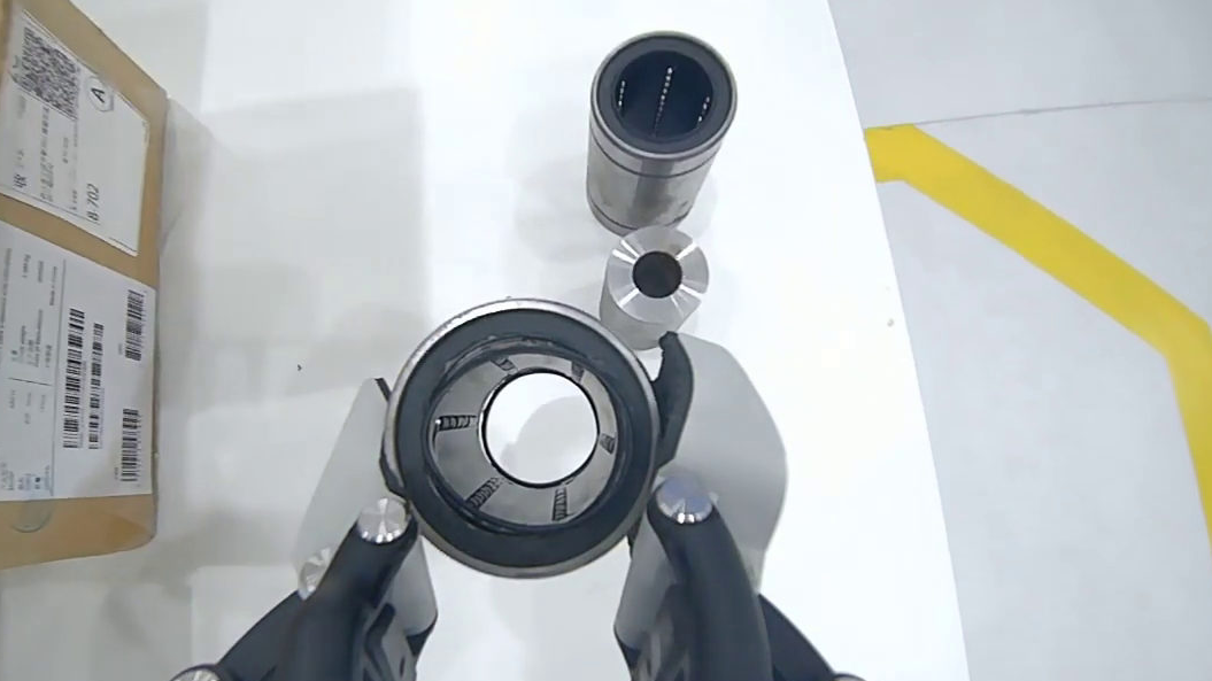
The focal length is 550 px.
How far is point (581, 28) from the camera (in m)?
0.273
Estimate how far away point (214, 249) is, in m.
0.272
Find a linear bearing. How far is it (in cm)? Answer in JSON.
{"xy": [656, 142], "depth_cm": 18.9}
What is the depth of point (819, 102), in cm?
25.8
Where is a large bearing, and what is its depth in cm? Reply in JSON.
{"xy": [449, 488], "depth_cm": 10.0}
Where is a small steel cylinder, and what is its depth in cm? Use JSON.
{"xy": [656, 281], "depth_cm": 20.4}
